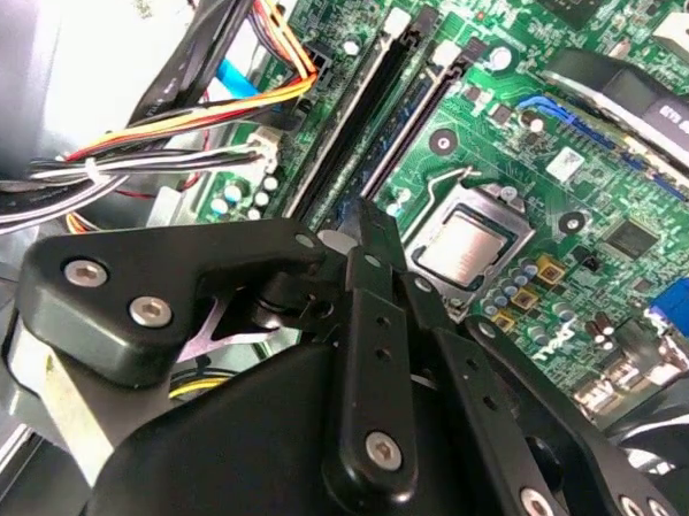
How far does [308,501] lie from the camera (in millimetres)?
61

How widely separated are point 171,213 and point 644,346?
245 mm

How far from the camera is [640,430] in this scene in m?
0.21

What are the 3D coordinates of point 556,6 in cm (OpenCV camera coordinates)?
(7.8, -9.3, 16.9)

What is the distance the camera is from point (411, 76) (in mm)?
182

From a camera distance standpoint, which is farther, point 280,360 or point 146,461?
point 280,360

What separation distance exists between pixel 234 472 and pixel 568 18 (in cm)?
19.0

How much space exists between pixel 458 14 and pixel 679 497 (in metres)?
0.20

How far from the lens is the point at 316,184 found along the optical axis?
20.4 cm

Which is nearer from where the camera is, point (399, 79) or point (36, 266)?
point (36, 266)

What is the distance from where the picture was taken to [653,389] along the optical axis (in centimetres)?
23.8

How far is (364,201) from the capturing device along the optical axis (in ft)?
0.55

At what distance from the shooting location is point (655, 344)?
0.23 meters

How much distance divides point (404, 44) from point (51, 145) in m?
0.18

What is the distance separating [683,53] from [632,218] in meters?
0.07

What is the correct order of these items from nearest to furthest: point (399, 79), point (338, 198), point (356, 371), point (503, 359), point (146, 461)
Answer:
point (146, 461) → point (356, 371) → point (503, 359) → point (399, 79) → point (338, 198)

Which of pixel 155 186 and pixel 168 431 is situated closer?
pixel 168 431

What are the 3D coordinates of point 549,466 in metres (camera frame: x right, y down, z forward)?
(0.044, 0.045, 0.098)

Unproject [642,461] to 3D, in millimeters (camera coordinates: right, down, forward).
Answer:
(132, 90, 203)

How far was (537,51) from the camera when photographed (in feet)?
0.58

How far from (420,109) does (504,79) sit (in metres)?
0.04

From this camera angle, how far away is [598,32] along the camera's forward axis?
17.3cm

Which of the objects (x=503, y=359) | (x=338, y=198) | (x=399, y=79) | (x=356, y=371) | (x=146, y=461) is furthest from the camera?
(x=338, y=198)
